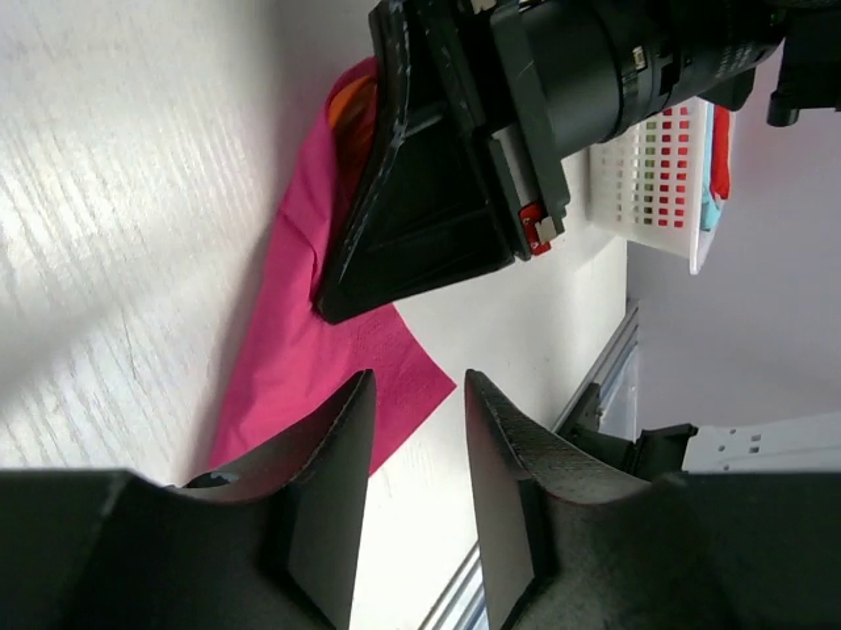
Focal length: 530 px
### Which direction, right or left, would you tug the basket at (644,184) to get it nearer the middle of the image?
left

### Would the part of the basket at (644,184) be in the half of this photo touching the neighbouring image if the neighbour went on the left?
no

